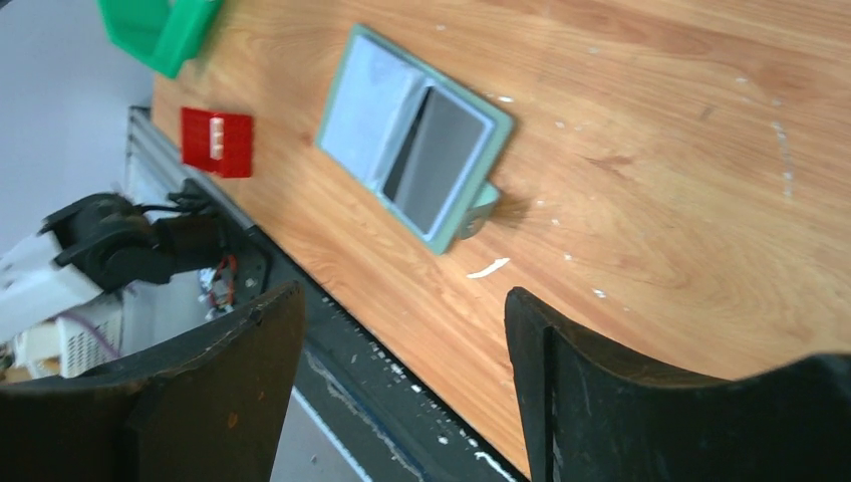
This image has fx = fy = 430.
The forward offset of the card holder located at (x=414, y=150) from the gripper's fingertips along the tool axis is 15.4 cm.
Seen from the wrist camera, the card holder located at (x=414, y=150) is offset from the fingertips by 0.1 cm right.
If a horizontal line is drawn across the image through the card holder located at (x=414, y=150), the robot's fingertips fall below it.
